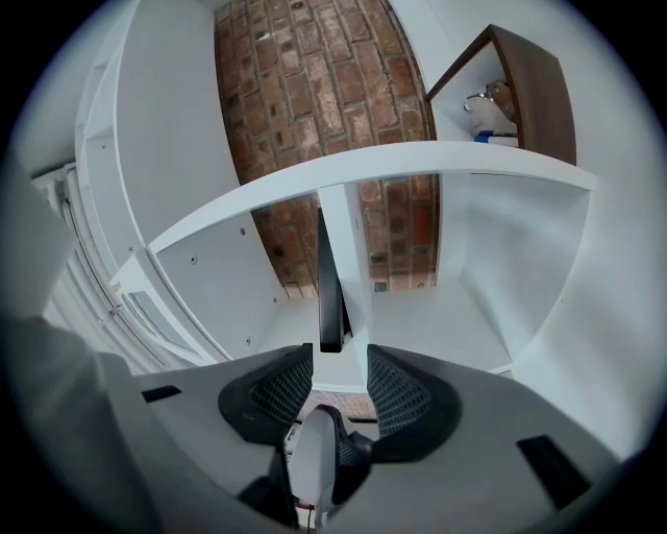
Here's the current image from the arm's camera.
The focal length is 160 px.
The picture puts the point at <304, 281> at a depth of 0.496m.
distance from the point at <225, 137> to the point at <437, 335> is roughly 0.595m
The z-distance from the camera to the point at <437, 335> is 0.235m.
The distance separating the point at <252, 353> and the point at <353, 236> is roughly 0.320m.
